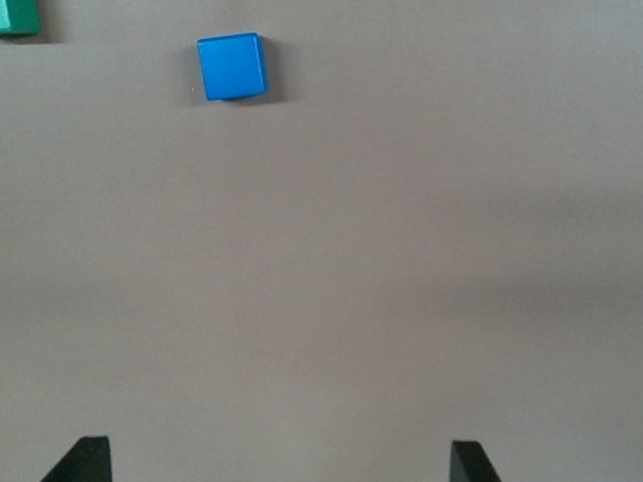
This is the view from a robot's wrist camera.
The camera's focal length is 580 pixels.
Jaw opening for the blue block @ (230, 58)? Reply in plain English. About 51 mm.
